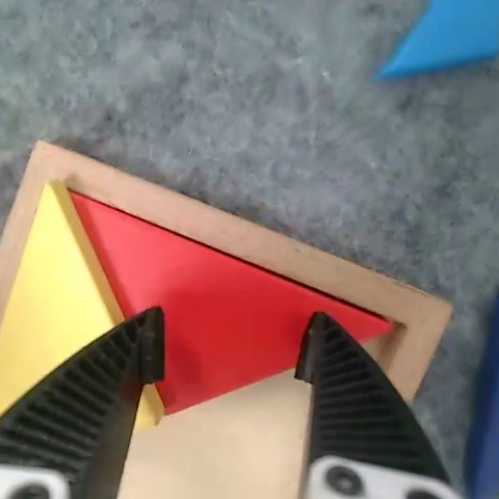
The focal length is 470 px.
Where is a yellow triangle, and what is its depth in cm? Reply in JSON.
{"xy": [62, 306], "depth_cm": 13.5}
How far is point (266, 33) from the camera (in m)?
0.137
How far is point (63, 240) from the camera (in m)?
0.131
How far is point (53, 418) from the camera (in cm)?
8.8
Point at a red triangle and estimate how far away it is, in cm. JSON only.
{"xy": [235, 316], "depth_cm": 13.4}
